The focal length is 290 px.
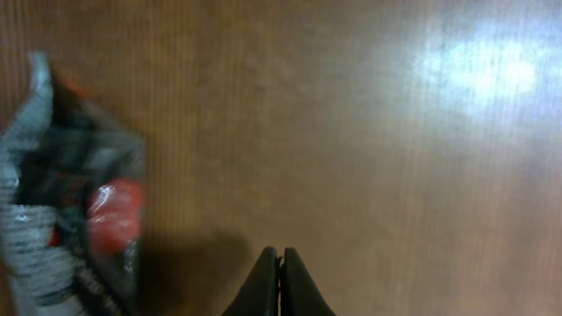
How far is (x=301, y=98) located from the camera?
0.114 metres

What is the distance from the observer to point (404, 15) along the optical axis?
109mm

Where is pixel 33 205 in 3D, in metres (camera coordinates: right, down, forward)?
(-0.098, 0.020, 0.113)

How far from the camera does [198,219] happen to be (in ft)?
0.398

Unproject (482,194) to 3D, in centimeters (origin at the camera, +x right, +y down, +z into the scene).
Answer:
(8.6, 1.6, 11.9)

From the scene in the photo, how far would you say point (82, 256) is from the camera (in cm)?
11.8

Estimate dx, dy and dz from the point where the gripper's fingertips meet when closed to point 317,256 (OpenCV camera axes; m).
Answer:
(0.017, 0.008, 0.028)

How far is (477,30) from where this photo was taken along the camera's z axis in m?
0.110

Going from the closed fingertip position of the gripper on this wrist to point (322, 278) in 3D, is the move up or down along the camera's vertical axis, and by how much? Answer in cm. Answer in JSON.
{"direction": "down", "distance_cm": 1.9}

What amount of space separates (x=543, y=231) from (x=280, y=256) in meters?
0.113

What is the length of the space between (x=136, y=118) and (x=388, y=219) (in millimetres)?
113

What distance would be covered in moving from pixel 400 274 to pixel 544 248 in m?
0.063

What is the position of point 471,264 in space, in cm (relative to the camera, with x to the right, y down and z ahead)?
(8.5, 4.7, 12.3)

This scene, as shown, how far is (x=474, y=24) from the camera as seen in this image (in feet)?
0.359

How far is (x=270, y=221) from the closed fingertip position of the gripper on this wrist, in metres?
0.028

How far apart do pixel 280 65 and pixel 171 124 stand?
0.050 m

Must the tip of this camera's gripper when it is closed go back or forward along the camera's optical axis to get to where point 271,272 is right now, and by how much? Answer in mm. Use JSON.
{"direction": "back", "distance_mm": 21}

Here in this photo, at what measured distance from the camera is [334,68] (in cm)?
11.2

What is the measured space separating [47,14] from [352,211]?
0.144 metres

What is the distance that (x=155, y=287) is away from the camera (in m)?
0.126

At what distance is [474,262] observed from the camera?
0.404 feet

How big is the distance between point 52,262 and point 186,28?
0.110 m
